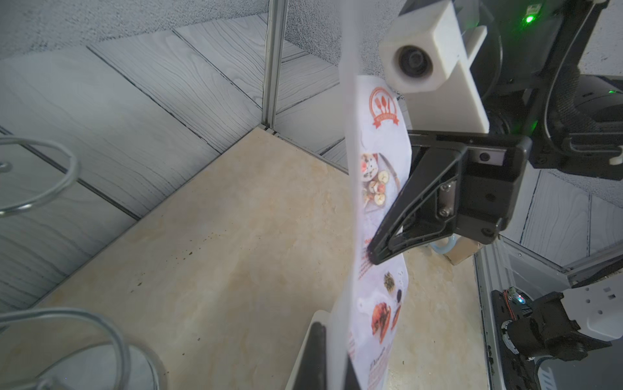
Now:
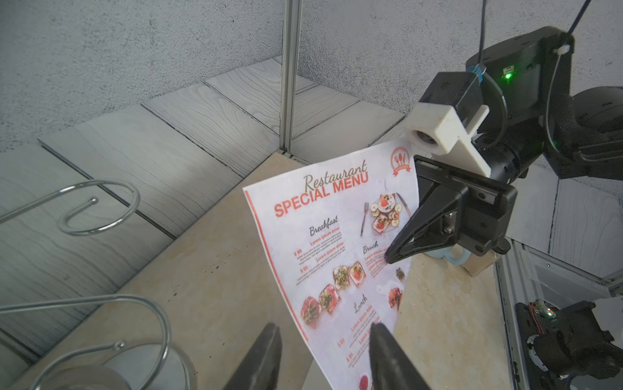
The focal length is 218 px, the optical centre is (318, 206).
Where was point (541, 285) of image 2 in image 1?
[513, 273]
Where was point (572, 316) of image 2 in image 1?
[544, 306]
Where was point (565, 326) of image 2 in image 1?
[538, 316]
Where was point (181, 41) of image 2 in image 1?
out of view
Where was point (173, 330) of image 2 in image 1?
[137, 325]
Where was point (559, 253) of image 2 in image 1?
[529, 244]
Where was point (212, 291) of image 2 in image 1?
[184, 280]
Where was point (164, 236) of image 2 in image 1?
[124, 216]
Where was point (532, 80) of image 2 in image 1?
moved
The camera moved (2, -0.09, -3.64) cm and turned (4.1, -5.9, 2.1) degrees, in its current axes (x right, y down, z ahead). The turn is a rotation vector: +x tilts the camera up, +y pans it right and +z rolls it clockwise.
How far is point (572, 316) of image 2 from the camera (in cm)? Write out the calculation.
In image 1: (544, 306)
Lens distortion: small, but non-square pixels can throw off triangulation
Depth ≈ 37.4 cm
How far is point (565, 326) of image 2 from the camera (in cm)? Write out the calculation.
In image 1: (538, 316)
Lens distortion: small, but non-square pixels can throw off triangulation
Depth ≈ 37.7 cm
